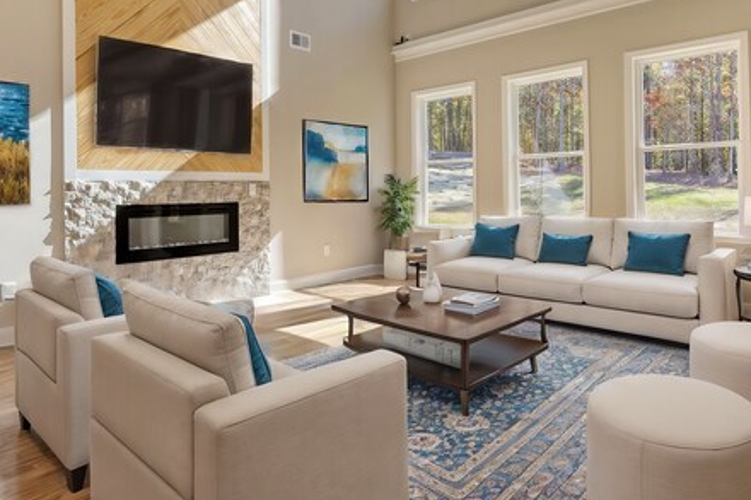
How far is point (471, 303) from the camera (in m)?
3.328
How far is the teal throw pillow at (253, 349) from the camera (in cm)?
163.8
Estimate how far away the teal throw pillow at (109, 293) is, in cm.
243.2
